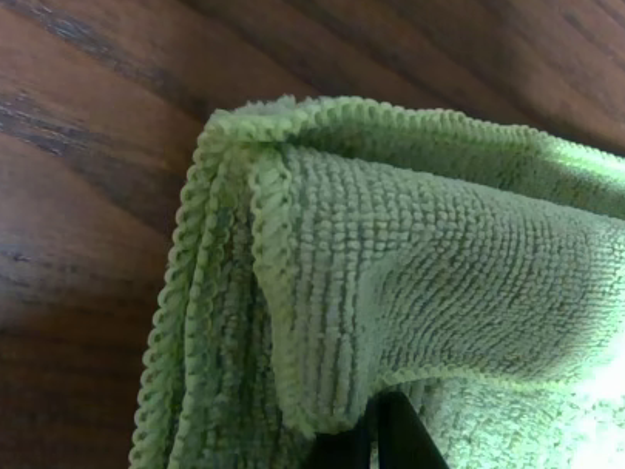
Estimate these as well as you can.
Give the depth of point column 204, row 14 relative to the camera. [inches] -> Roughly 3.1in.
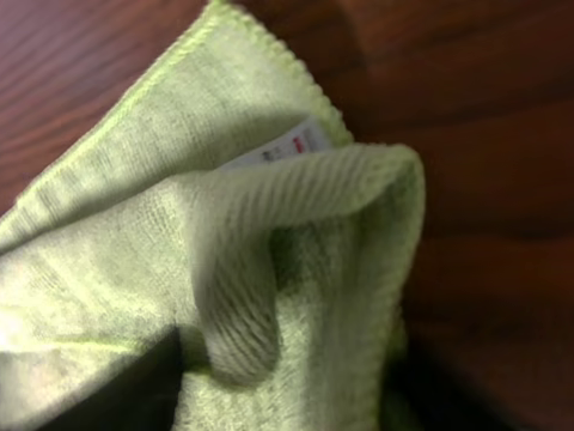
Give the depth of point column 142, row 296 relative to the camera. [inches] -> Roughly 4.8in.
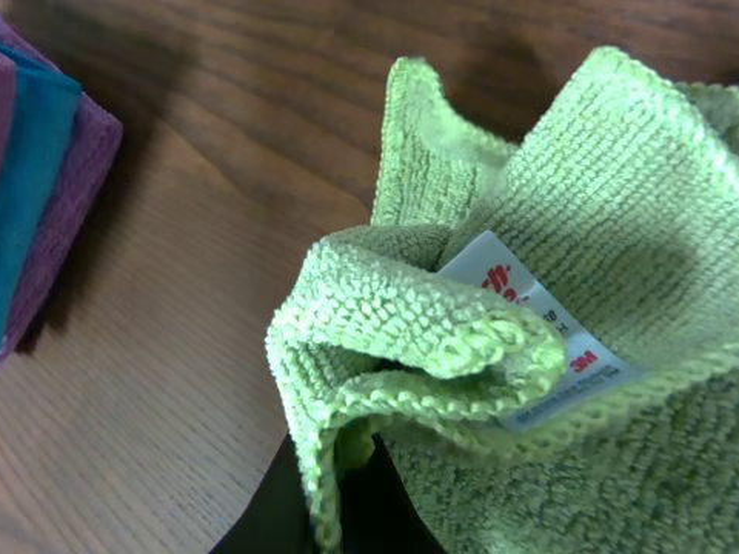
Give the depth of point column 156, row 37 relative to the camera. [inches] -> Roughly 8.8in.
